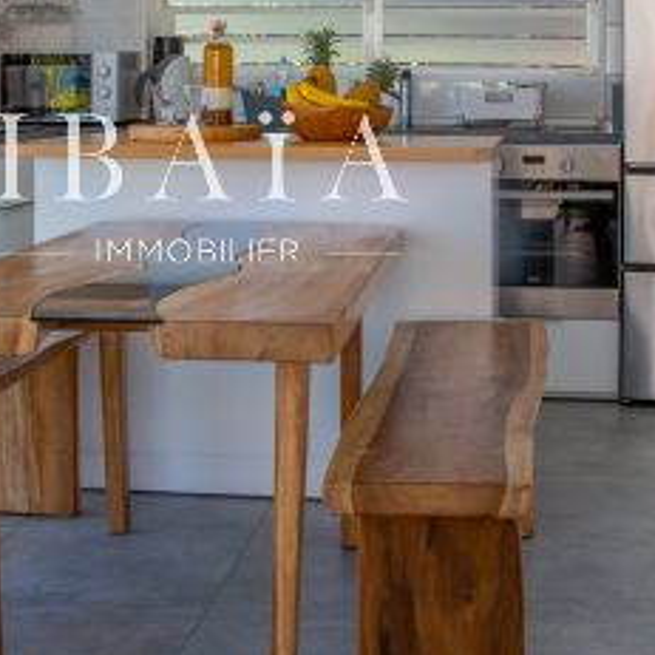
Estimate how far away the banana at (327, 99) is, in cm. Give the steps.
Opposite edges: (285, 99), (370, 103)
Physical size ≈ 21.6 cm
Size in the image = √((370 - 285)² + (103 - 99)²) = 85 px
Focal length ≈ 1850 px
Distance from the camera = focal length · physical size / size in the image = 1850 · 21.6 / 85 = 470.1 cm
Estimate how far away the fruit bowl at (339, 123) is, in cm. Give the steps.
Opposite edges: (290, 123), (388, 126)
Physical size ≈ 25.0 cm
Size in the image = √((388 - 290)² + (126 - 123)²) = 98 px
Distance from the camera = focal length · physical size / size in the image = 1850 · 25.0 / 98 = 471.9 cm
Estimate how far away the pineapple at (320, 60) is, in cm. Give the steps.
Opposite edges: (321, 26), (321, 90)
Physical size ≈ 17.5 cm
Size in the image = 90 - 26 = 64 px
Distance from the camera = focal length · physical size / size in the image = 1850 · 17.5 / 64 = 505.9 cm
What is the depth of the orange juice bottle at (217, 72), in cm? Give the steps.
Opposite edges: (218, 18), (216, 126)
Physical size ≈ 28.5 cm
Size in the image = √((218 - 216)² + (126 - 18)²) = 108 px
Distance from the camera = focal length · physical size / size in the image = 1850 · 28.5 / 108 = 488.2 cm
